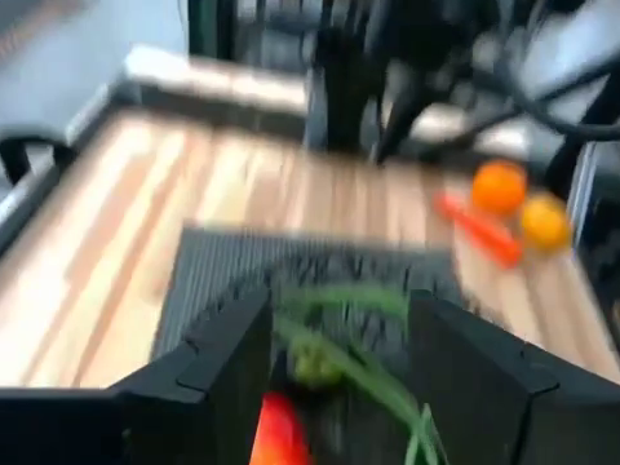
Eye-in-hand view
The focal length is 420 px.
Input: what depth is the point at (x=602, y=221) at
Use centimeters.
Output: Close to 70.8 centimeters.
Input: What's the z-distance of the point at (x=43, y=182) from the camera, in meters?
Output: I'd say 0.524 meters.
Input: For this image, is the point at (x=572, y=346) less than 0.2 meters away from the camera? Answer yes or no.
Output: No
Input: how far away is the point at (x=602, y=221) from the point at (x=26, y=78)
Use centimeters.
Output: About 250.1 centimeters.
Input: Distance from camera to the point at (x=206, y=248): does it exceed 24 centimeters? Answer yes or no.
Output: Yes
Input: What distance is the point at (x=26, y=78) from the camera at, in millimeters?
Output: I'd estimate 2099 millimeters.
